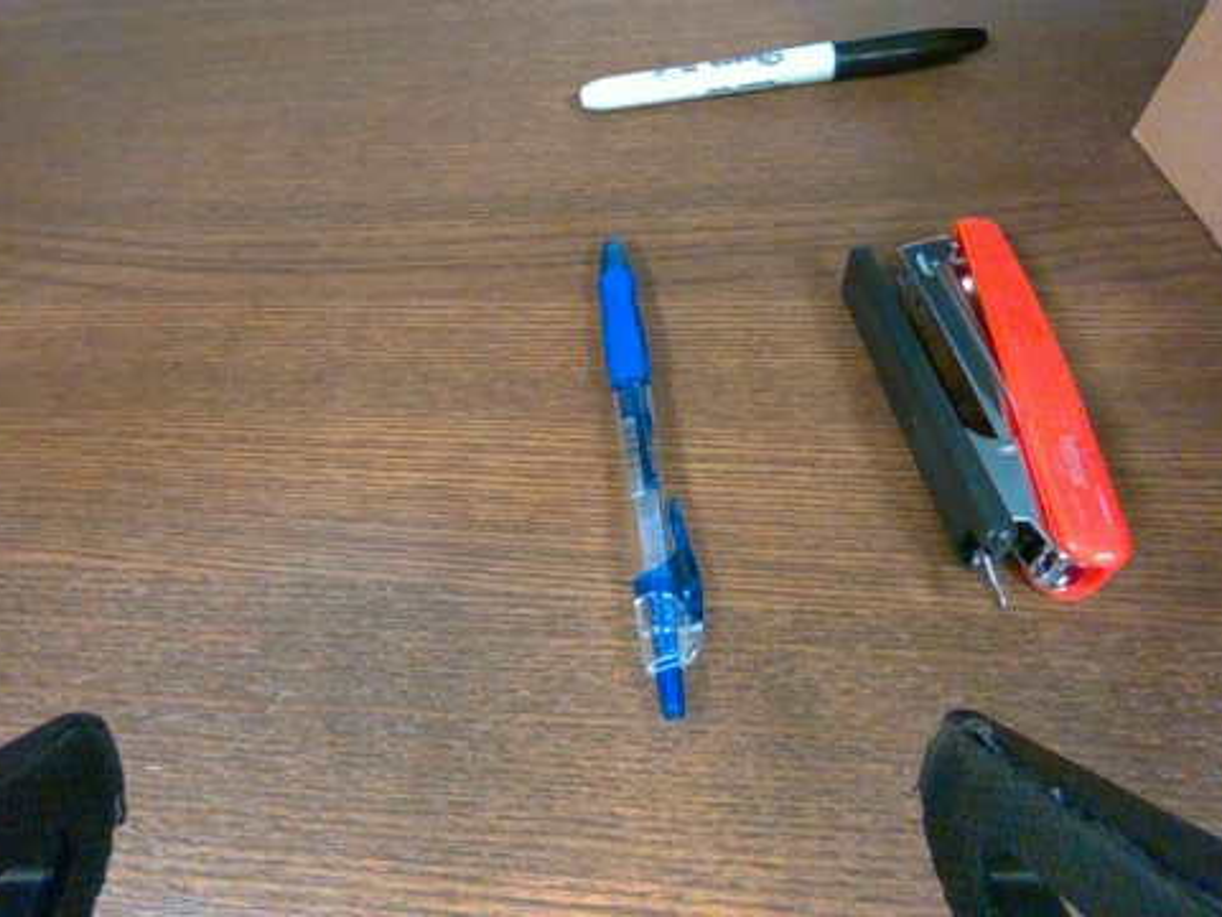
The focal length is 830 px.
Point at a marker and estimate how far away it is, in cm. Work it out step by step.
Pixel: (826, 62)
Endpoints: (580, 95), (986, 41)
Apparent size = sqrt((986 - 580)^2 + (95 - 41)^2) = 410 px
Physical size: about 13.8 cm
Depth = focal length * physical size / apparent size = 830 * 13.8 / 410 = 27.9 cm
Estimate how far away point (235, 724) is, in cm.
20.2
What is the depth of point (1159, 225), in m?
0.238
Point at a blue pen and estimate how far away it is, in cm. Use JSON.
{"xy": [668, 602], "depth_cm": 19.2}
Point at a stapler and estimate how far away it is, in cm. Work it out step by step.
Pixel: (950, 319)
Endpoints: (917, 243), (1073, 598)
Apparent size = sqrt((1073 - 917)^2 + (598 - 243)^2) = 388 px
Physical size: about 10.1 cm
Depth = focal length * physical size / apparent size = 830 * 10.1 / 388 = 21.6 cm
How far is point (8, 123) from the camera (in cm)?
35.1
